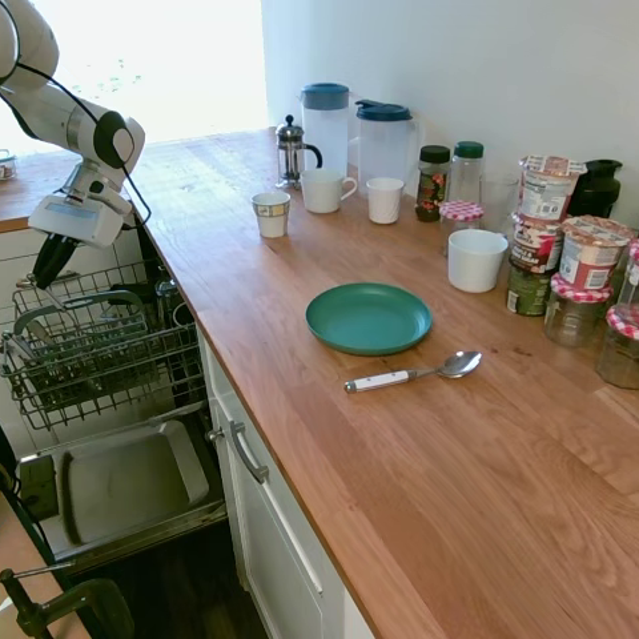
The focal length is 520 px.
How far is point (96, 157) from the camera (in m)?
0.87
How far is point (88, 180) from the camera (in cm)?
90.9
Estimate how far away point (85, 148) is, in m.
0.86
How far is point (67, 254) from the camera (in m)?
0.92
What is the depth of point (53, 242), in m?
0.92
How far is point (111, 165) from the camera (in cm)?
90.7
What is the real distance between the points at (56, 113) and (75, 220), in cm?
17.4
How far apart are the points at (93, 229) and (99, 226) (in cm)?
1.0
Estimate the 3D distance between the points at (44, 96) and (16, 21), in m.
0.37
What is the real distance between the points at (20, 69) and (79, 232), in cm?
30.4
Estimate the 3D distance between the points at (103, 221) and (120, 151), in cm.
12.8
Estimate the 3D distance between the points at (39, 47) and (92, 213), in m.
0.31
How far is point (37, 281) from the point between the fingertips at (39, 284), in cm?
1.6
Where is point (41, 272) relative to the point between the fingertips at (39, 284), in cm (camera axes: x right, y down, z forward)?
1.0, -2.0, -0.9
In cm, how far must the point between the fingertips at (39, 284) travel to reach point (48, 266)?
3.8
